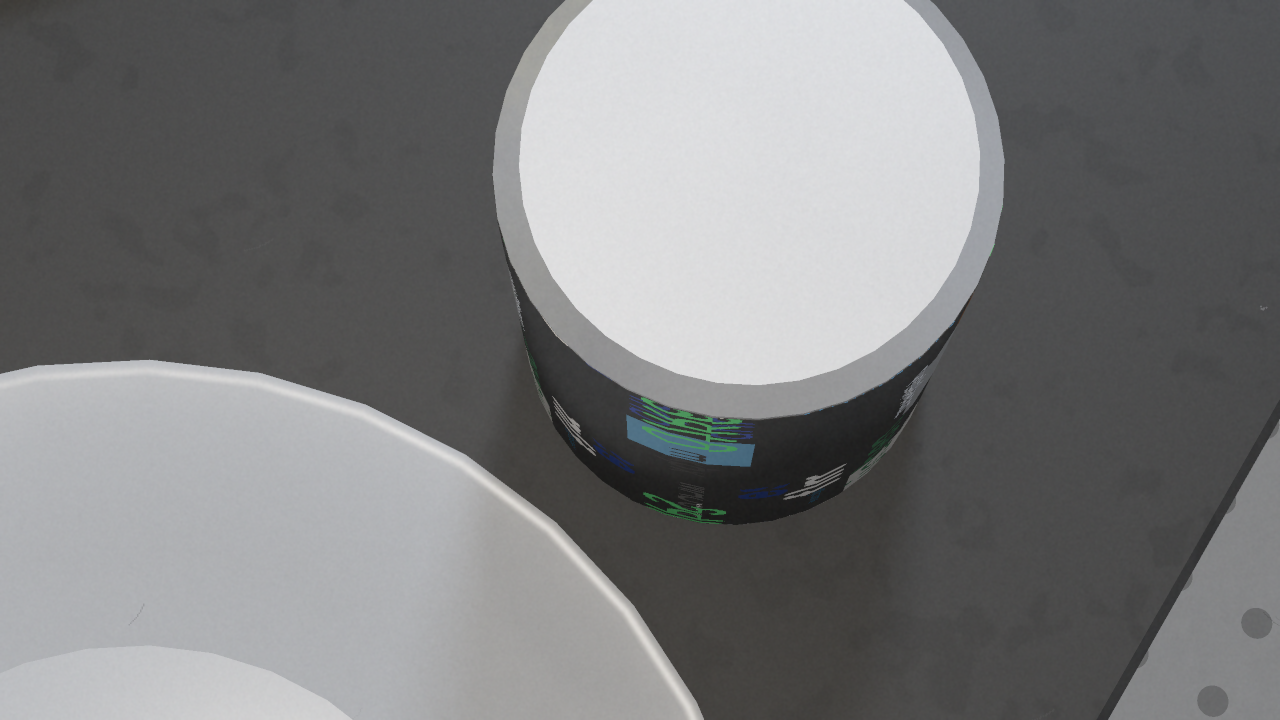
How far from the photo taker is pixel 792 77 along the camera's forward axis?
37.4cm

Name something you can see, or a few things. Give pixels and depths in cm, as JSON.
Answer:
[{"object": "can", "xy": [742, 237], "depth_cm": 36.9}]

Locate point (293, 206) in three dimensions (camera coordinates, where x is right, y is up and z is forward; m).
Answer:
(-0.065, 0.029, 0.484)

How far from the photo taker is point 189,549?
46.1 cm

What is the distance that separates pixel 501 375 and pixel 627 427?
8.3 cm

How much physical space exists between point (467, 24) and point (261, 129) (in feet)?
0.143

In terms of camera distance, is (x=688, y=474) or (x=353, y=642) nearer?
(x=688, y=474)

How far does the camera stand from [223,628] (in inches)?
18.19

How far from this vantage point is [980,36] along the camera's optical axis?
0.491m

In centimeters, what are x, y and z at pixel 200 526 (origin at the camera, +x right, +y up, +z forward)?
(-7.8, -2.9, 46.0)

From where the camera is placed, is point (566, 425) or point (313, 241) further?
point (313, 241)

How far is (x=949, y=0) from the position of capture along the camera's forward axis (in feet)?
1.615

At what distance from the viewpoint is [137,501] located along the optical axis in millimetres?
459

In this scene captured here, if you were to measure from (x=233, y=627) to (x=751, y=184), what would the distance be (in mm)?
146

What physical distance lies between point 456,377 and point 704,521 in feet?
0.176

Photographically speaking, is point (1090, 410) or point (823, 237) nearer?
point (823, 237)

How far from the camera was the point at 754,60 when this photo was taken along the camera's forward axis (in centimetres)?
37.4

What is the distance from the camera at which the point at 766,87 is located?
0.374m
